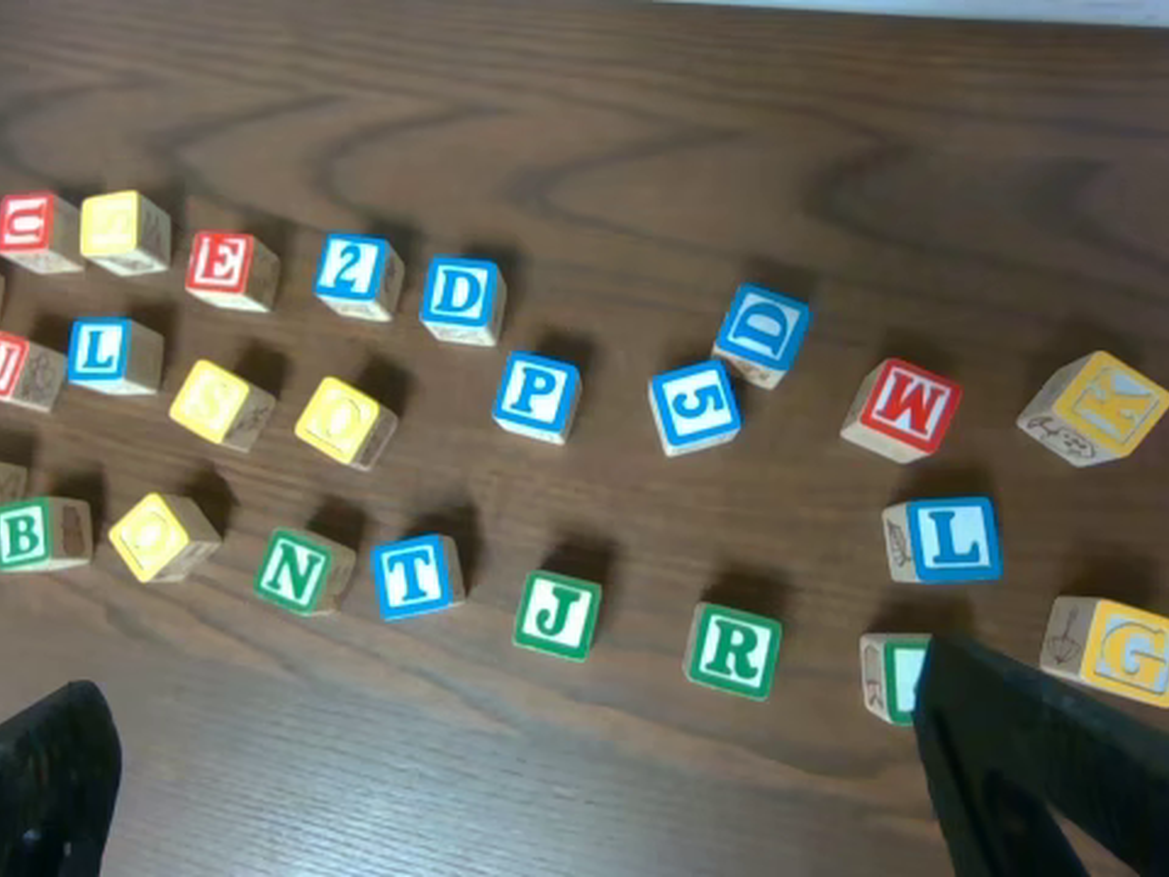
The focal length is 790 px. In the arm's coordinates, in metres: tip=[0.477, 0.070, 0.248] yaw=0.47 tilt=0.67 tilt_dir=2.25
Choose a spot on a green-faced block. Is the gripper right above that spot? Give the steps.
Green-faced block: pixel (558, 610)
Where the gripper would land: (581, 649)
Offset right in the picture ≈ -0.009 m
Offset up in the picture ≈ 0.015 m
Picture right, in the arm's axes = (cos(yaw), sin(yaw)) = (cos(0.47), sin(0.47)) = (0.892, 0.453)
Picture up, in the arm's axes = (-sin(yaw), cos(yaw)) = (-0.453, 0.892)
Move = offset right · picture right + offset up · picture up = -0.009 · (0.892, 0.453) + 0.015 · (-0.453, 0.892) = (-0.015, 0.009) m
Target = tip + move = (0.477, 0.070) + (-0.015, 0.009) = (0.462, 0.079) m
Distance to move = √((-0.015)² + 0.009²) = 0.017 m
Lined up (within 0.02 m)? 0.017 < 0.02, so yes
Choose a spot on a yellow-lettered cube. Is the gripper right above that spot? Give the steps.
Yellow-lettered cube: pixel (347, 425)
Where the gripper would land: (581, 649)
Offset right in the picture ≈ -0.100 m
Offset up in the picture ≈ 0.092 m
Picture right, in the arm's axes = (cos(yaw), sin(yaw)) = (cos(0.47), sin(0.47)) = (0.892, 0.453)
Picture up, in the arm's axes = (-sin(yaw), cos(yaw)) = (-0.453, 0.892)
Move = offset right · picture right + offset up · picture up = -0.100 · (0.892, 0.453) + 0.092 · (-0.453, 0.892) = (-0.131, 0.037) m
Target = tip + move = (0.477, 0.070) + (-0.131, 0.037) = (0.346, 0.107) m
Distance to move = √((-0.131)² + 0.037²) = 0.136 m
Lined up (within 0.02 m)? 0.136 ≥ 0.02, so no
